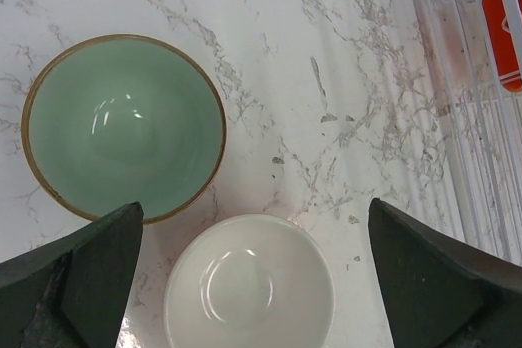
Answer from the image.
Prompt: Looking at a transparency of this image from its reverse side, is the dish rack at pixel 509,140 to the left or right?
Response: Left.

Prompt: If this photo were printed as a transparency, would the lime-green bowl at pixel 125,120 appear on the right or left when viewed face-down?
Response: Right.

